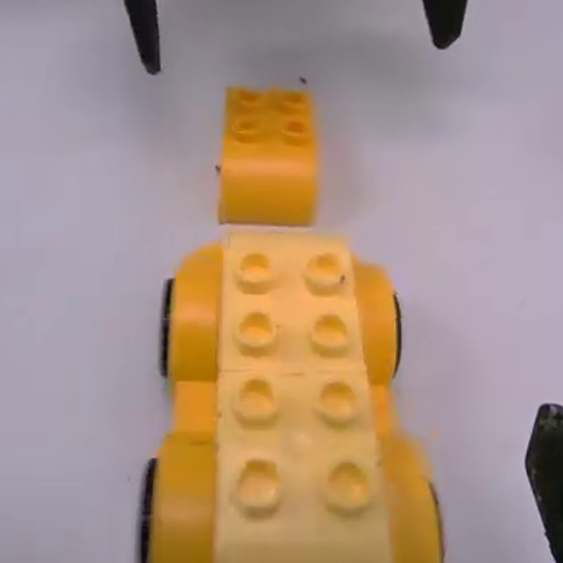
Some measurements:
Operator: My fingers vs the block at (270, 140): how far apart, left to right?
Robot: Right by 0.6 cm.
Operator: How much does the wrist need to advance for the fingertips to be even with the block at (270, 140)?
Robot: 11.4 cm.
